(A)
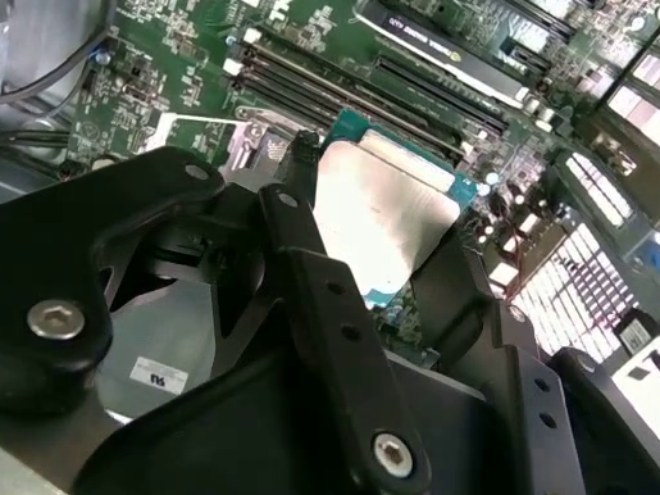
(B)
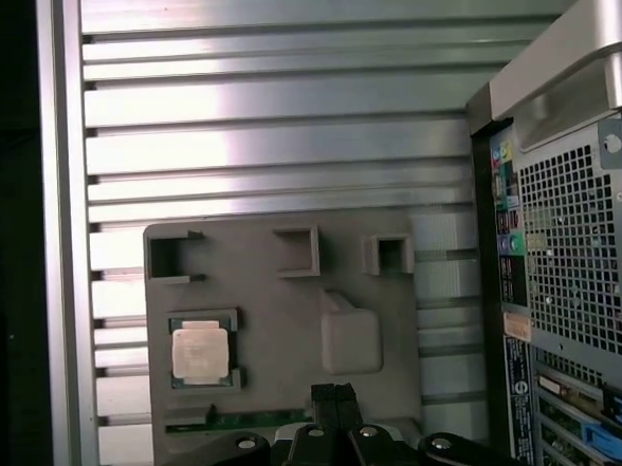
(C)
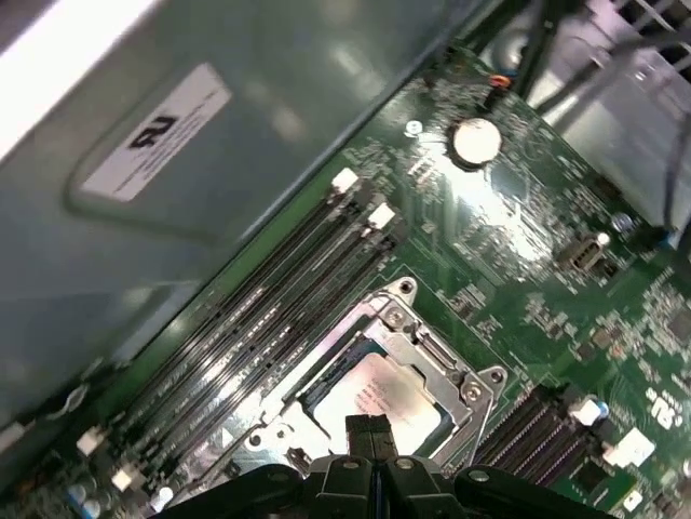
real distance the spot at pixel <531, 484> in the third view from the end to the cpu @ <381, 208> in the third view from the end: 87 millimeters
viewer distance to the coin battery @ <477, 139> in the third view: 183 millimeters
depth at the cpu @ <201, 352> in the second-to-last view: 321 millimeters
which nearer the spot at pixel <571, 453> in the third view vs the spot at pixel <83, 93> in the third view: the spot at pixel <83, 93> in the third view
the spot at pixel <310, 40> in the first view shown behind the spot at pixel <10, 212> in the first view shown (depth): 217 millimeters
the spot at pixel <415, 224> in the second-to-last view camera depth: 352 millimeters
